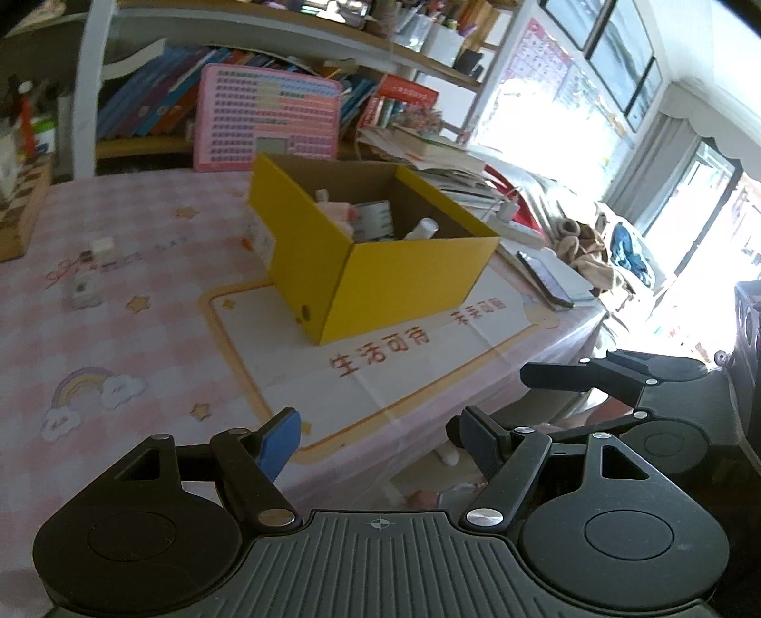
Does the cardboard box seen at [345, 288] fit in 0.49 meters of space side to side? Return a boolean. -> true
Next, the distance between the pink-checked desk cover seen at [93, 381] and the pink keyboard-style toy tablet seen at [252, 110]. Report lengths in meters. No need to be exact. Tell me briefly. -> roughly 0.57 meters
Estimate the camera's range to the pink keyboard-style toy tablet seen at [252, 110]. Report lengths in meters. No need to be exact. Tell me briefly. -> Depth: 0.56 meters.
